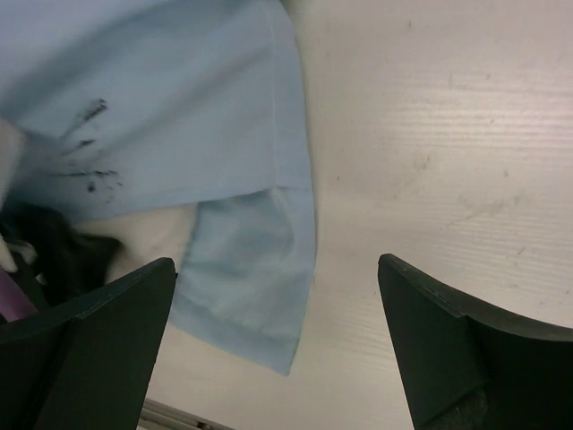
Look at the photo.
Prompt: Distance, the spot at column 306, row 149 to the pillowcase at column 179, row 90? Reply in plain English.
Response: 11.1 cm

Prompt: Can you tell how far the worktop at column 430, row 116 is from the camera? Reply in plain English.
Response: I'd estimate 24.3 cm.

Prompt: From the camera, how far is the pillowcase at column 179, row 90? Reply in plain English.
Response: 27.7 cm from the camera.

